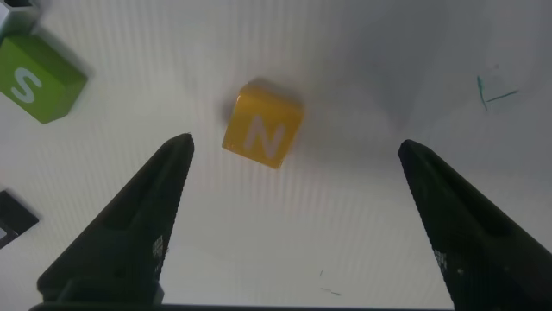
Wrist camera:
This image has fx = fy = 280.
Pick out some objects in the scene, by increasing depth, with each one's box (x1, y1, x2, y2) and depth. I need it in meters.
orange letter block: [223, 85, 303, 168]; 0.123 m
green letter block: [0, 35, 87, 124]; 0.126 m

